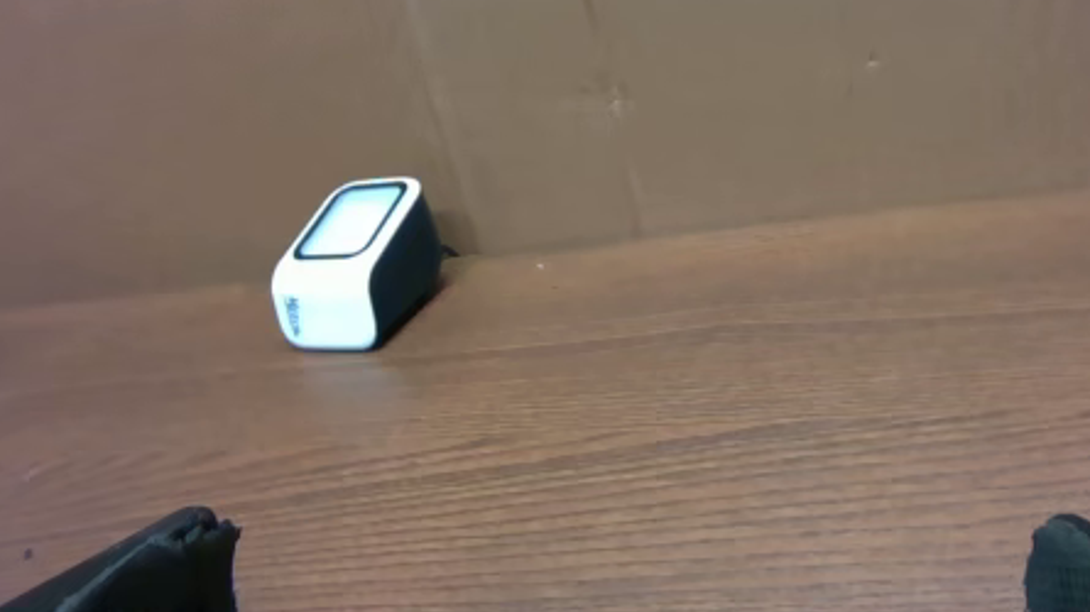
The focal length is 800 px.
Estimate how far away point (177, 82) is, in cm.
69.1
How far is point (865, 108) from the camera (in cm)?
58.4
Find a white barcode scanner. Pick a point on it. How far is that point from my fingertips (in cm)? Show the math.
Where the fingertips would meet: at (647, 552), depth ≈ 9.5 cm
White barcode scanner: at (353, 280), depth ≈ 55.2 cm
Ahead = object depth - fingertip depth = 55.2 - 9.5 = 45.7 cm
Right of the fingertips ≈ -20.5 cm
Down from the fingertips ≈ -2.1 cm
Straight-line distance = sqrt(ahead^2 + right^2 + down^2) = sqrt(45.7^2 + (-20.5)^2 + (-2.1)^2) = 50.1 cm
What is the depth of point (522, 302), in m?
0.59
